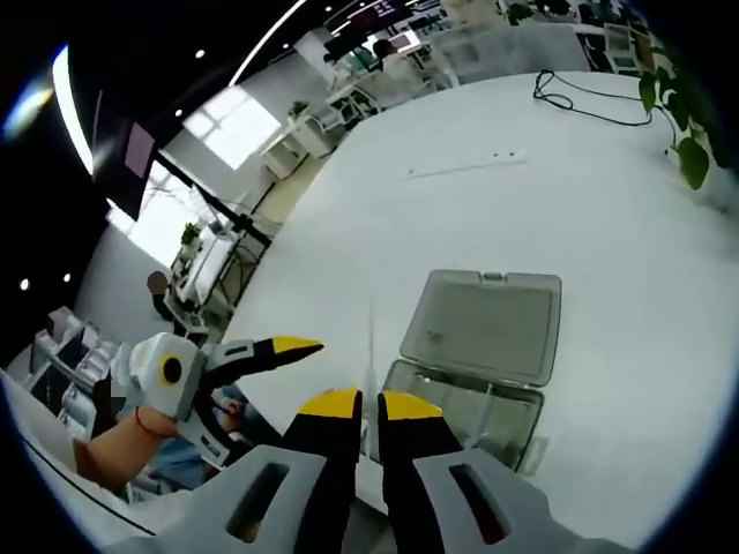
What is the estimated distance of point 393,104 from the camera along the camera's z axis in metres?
1.667

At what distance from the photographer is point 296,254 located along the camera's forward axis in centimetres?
62.0

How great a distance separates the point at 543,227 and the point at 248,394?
61.8 centimetres

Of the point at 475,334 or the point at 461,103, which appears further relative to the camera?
the point at 461,103

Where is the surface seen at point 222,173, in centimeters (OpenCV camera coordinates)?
(-287.8, -211.9, 378.2)

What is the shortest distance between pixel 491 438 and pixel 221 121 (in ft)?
18.657

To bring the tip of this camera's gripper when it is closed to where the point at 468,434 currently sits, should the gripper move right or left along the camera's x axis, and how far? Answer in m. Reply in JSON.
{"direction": "right", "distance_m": 0.097}

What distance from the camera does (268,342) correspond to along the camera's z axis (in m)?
0.221

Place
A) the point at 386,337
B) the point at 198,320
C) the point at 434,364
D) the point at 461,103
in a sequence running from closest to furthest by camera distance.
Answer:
the point at 434,364 → the point at 386,337 → the point at 461,103 → the point at 198,320

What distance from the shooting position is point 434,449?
60 millimetres

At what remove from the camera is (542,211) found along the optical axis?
0.906 feet

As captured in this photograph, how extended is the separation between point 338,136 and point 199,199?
3396 millimetres

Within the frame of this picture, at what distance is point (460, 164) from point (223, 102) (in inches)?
221.03

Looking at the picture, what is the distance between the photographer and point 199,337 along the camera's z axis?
1.835 m

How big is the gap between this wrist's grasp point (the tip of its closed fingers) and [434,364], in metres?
0.128

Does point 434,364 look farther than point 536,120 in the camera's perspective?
No

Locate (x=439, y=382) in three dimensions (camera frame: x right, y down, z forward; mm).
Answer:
(79, 114, 255)

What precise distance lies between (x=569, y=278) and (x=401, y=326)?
230 millimetres

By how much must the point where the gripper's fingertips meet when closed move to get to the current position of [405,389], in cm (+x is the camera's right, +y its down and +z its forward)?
(3.8, 6.6, 14.5)

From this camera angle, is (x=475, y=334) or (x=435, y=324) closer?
(x=475, y=334)

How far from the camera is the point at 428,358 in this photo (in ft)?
0.818

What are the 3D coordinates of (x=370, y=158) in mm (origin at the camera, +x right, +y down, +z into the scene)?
(-1, -380, 682)

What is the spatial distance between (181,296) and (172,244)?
2.612m

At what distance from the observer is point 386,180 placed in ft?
1.811

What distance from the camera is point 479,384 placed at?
226 millimetres

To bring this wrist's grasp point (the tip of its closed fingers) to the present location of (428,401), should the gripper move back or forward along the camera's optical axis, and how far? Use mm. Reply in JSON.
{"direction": "forward", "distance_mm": 125}

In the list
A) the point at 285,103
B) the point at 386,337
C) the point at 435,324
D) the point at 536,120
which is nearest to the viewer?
the point at 435,324
